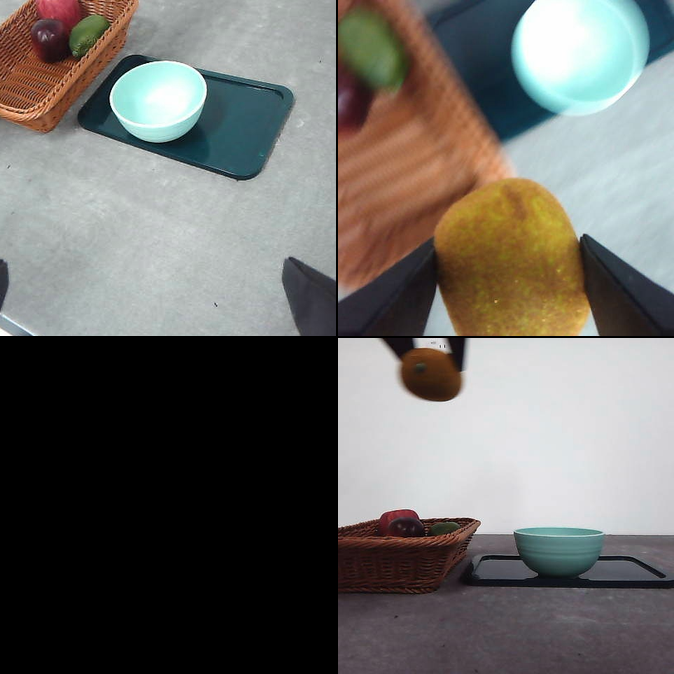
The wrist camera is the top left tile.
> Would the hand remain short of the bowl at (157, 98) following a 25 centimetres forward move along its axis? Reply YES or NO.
YES
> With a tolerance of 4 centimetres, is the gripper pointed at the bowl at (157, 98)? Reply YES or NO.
YES
